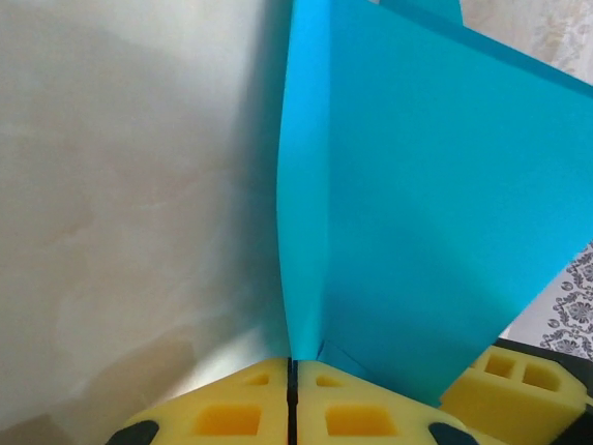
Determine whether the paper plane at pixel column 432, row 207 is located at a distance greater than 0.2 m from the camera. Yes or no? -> no
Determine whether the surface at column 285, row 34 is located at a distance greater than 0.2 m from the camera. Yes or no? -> no
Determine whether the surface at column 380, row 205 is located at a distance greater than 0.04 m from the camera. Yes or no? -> yes
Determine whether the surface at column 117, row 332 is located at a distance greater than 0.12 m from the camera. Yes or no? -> no
